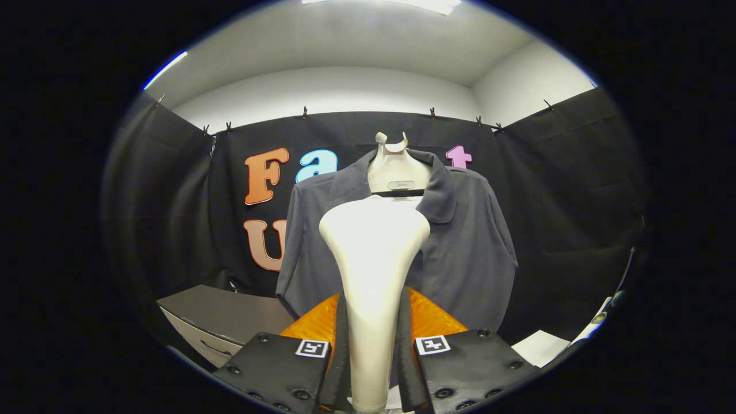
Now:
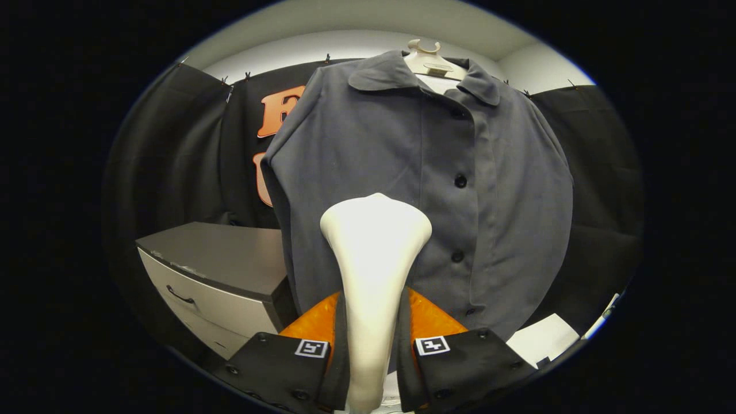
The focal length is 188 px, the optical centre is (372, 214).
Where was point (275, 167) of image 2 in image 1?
[291, 302]
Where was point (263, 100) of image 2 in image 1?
[246, 161]
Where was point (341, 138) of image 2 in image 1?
[329, 275]
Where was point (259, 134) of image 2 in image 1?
[246, 201]
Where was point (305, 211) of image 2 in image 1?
hidden
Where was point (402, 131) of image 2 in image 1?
hidden
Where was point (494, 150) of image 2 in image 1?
[442, 264]
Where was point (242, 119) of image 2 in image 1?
[228, 178]
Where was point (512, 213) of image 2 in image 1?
[456, 304]
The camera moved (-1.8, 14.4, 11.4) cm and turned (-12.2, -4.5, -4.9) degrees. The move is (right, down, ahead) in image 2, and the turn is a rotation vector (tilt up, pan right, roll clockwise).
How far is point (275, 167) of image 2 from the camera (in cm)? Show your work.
In image 1: (291, 302)
Lens distortion: too large to triangulate
Depth by eye ≈ 16.2 cm
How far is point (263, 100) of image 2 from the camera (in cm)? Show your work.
In image 1: (246, 161)
Lens distortion: too large to triangulate
Depth by eye ≈ 73.5 cm
